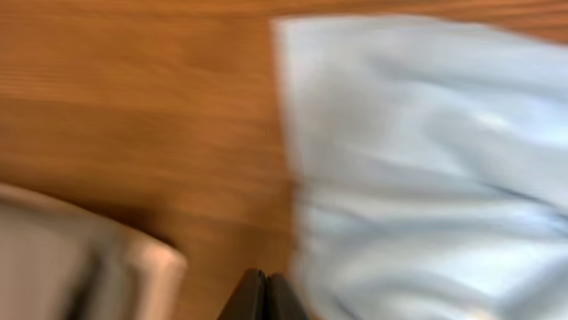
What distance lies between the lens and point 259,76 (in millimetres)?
200

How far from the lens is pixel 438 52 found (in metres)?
0.187

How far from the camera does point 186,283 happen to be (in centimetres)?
19.4

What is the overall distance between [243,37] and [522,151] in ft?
0.511

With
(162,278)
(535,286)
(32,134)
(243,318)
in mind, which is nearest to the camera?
(243,318)

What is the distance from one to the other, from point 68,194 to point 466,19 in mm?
244

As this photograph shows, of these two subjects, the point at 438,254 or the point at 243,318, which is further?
the point at 438,254

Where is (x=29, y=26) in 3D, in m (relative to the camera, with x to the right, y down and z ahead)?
(-0.169, -0.088, 0.227)

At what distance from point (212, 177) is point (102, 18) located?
12.6 centimetres

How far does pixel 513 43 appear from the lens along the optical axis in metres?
0.182

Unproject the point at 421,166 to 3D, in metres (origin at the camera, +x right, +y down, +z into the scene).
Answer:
(0.069, 0.003, 0.183)

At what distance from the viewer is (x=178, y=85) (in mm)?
207

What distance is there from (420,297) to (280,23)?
0.161m

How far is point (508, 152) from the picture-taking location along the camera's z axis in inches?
7.00

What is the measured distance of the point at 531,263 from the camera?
0.171 metres

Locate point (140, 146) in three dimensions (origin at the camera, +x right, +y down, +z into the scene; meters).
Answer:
(-0.085, -0.008, 0.206)

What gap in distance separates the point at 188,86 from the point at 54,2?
0.115 meters

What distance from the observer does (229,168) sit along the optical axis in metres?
0.197

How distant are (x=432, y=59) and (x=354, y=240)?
0.101 m

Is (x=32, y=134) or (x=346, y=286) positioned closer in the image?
(x=346, y=286)

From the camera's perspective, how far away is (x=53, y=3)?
0.740 feet

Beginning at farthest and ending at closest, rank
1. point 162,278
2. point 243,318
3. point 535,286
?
1. point 162,278
2. point 535,286
3. point 243,318
